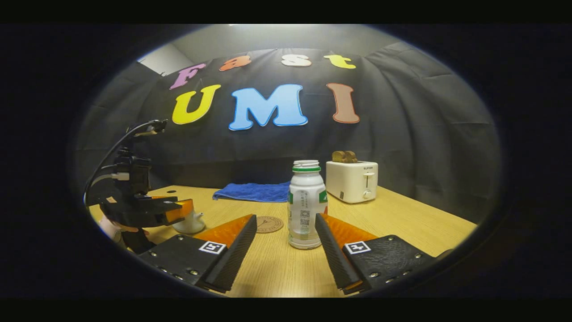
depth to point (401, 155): 660 millimeters.
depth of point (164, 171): 674 millimeters.
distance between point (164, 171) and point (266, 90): 790 millimeters.
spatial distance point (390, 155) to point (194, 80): 1344 millimeters.
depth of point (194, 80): 652 millimeters.
